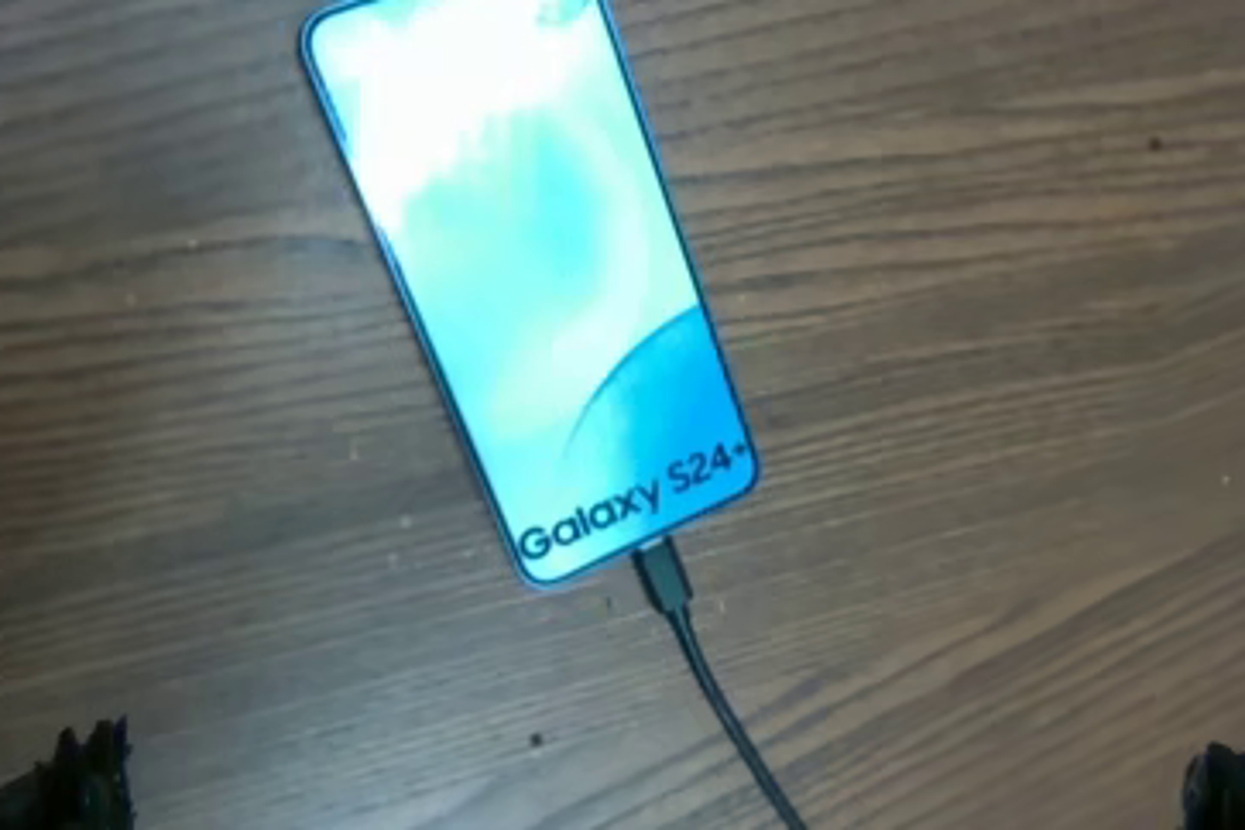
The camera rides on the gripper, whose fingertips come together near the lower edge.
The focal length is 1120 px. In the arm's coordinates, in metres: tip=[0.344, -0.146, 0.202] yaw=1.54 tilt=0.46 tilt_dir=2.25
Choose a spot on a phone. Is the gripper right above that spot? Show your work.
Phone: pixel (468, 60)
Spot straight below the gripper: (373, 424)
Error right in the picture ≈ 0.024 m
Error up in the picture ≈ 0.093 m
Picture right, in the arm's axes = (cos(yaw), sin(yaw)) = (cos(1.54), sin(1.54)) = (0.031, 1.000)
Picture up, in the arm's axes = (-sin(yaw), cos(yaw)) = (-1.000, 0.031)
Move = error right · picture right + error up · picture up = 0.024 · (0.031, 1.000) + 0.093 · (-1.000, 0.031) = (-0.092, 0.027) m
Goal = tip + move = (0.344, -0.146) + (-0.092, 0.027) = (0.252, -0.119) m
Distance to move = √((-0.092)² + 0.027²) = 0.096 m
Lined up (within 0.02 m)? 0.096 ≥ 0.02, so no
